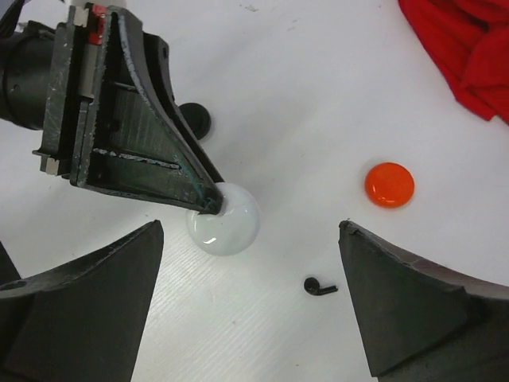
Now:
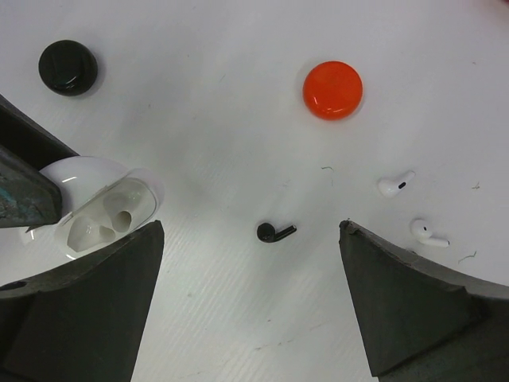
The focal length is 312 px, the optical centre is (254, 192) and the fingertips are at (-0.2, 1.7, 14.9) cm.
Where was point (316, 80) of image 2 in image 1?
[377, 175]
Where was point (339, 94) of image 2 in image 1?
[395, 189]
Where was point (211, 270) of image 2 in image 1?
[258, 306]
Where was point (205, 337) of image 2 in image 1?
[238, 364]
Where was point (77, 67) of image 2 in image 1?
[198, 123]
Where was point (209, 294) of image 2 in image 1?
[251, 326]
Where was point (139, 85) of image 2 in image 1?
[237, 145]
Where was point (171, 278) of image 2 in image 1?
[222, 304]
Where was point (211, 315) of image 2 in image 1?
[248, 345]
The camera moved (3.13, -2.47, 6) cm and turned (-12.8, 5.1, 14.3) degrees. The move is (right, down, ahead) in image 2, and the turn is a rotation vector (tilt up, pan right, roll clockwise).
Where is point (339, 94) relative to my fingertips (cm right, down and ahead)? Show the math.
Match in image 1: (395, 189)
Lens distortion: small
Without the rotation = (395, 189) rotated by (12.8, -5.1, -14.3) degrees = (354, 88)
Shift in x = 354 − 339 = 15 px
Pixels from centre = 354 − 254 = 100 px
Depth = (focal length × move right − pixels from centre × move ahead) / shift = (312 × 3.13 − 100 × 6) / 15 = (976.56 − 600) / 15 = 376.56 / 15 = 25.1 cm
Right of the camera = (x − centre x) × depth / focal length = (339 − 254) × 25.1 / 312 = 6.8 cm
Down from the camera = (y − centre y) × depth / focal length = (94 − 192) × 25.1 / 312 = -7.9 cm
Offset = (right, down, depth) − fingertips = (6.8, -7.9, 25.1) − (-0.2, 1.7, 14.9) = (7.0, -9.6, 10.2) cm
Between the fingers? no
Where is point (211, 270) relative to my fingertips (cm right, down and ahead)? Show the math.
Match in image 1: (258, 306)
Lens distortion: small
Without the rotation = (258, 306) rotated by (12.8, -5.1, -14.3) degrees = (249, 232)
Shift in x = 249 − 211 = 38 px
Pixels from centre = 249 − 254 = -5 px
Depth = (focal length × move right − pixels from centre × move ahead) / shift = (312 × 3.13 − (-5) × 6) / 38 = (976.56 − (-30)) / 38 = 1006.56 / 38 = 26.5 cm
Right of the camera ≈ -3.6 cm
Down from the camera ≈ 6.8 cm
Offset = (right, down, depth) − fingertips = (-3.6, 6.8, 26.5) − (-0.2, 1.7, 14.9) = (-3.4, 5.1, 11.6) cm
Between the fingers? no
